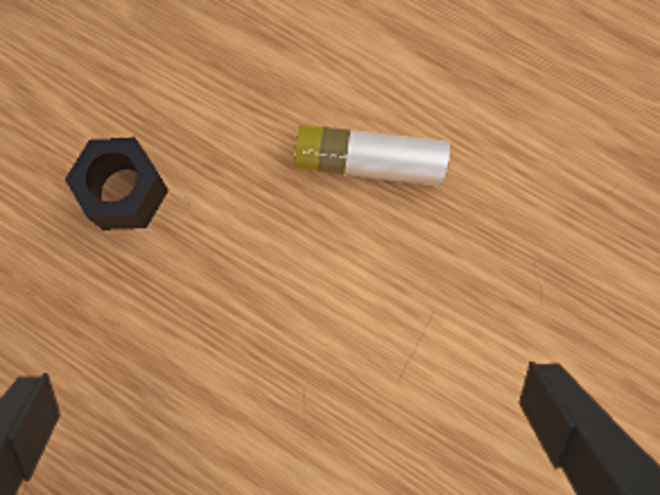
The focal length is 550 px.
The distance between the lens and the nut at pixel <102, 168> is 10.5 in.
The battery at pixel <371, 154> sits 10.3 in from the camera.
Looking at the surface at <145, 439> and the surface at <127, 102>, the one further back is the surface at <127, 102>.
